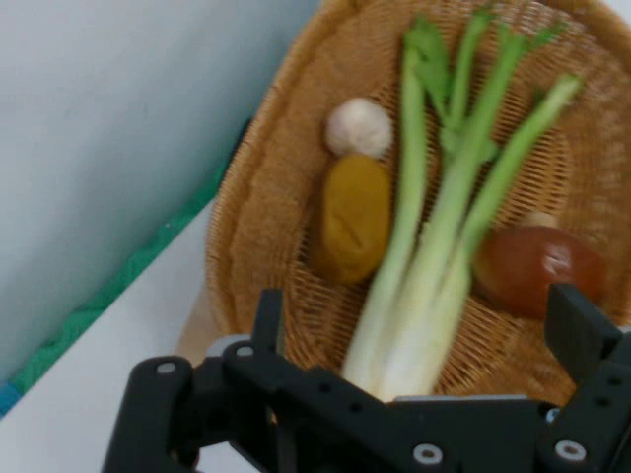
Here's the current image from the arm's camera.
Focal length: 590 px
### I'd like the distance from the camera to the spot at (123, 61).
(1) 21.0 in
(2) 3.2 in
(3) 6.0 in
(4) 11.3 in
1

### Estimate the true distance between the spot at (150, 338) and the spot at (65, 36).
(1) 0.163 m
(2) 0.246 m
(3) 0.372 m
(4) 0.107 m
2

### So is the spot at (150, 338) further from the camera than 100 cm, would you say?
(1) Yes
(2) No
2

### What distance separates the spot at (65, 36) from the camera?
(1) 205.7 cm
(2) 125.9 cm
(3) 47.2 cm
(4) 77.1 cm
3

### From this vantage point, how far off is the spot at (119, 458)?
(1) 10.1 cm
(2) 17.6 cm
1

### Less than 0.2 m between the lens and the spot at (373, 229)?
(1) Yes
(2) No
2

